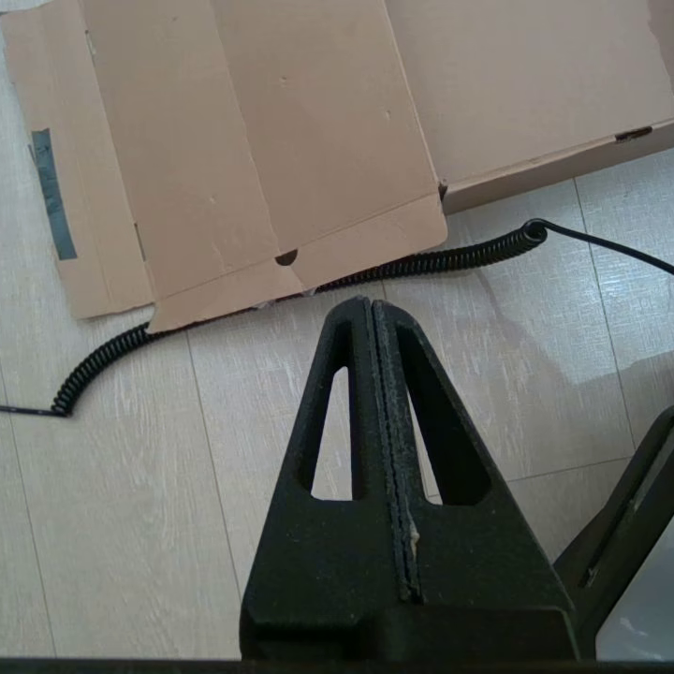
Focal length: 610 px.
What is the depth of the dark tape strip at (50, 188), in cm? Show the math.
True span ≈ 14.5 cm
Endpoints: (38, 131), (66, 258)
Span in the image = √((66 - 38)² + (258 - 131)²) = 130 px
Distance from the camera = focal length × true span / span in the image = 610 × 14.5 / 130 = 68.0 cm
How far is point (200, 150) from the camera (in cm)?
62.2
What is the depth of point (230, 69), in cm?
60.0
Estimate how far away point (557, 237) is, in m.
0.618
